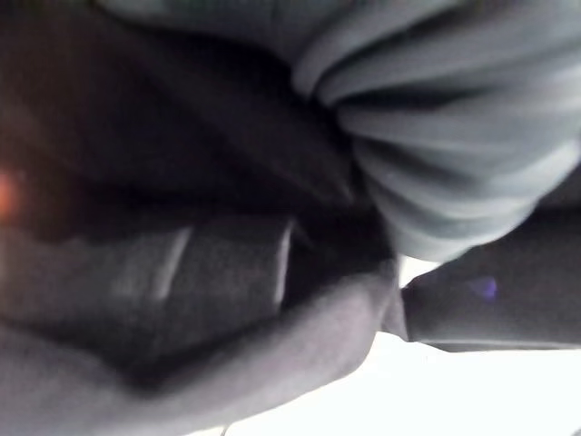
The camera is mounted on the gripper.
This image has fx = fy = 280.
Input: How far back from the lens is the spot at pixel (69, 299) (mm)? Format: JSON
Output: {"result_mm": 75}
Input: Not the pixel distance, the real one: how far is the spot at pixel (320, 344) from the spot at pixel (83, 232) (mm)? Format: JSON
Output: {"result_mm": 80}
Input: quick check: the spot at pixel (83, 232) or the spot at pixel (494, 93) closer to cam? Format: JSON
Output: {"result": "spot at pixel (494, 93)"}
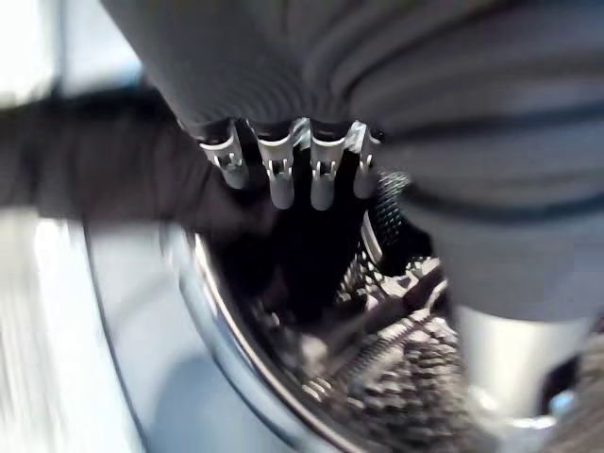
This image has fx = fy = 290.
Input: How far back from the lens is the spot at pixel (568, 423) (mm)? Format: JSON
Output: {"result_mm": 161}
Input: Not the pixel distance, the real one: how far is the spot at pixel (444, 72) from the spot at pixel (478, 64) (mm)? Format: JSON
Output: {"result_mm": 5}
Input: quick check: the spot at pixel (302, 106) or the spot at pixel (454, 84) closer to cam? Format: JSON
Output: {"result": "spot at pixel (454, 84)"}
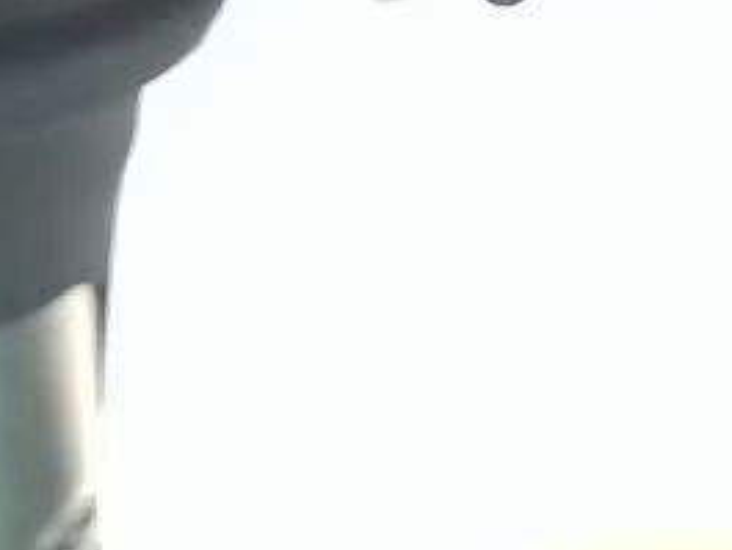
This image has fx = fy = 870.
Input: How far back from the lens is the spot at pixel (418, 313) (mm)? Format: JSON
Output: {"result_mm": 549}
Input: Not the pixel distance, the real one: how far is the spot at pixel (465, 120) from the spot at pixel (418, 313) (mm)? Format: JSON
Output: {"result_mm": 125}
